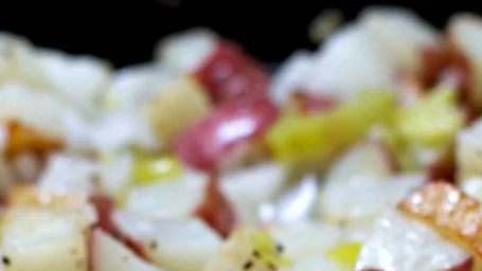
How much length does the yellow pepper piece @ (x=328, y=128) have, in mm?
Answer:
22
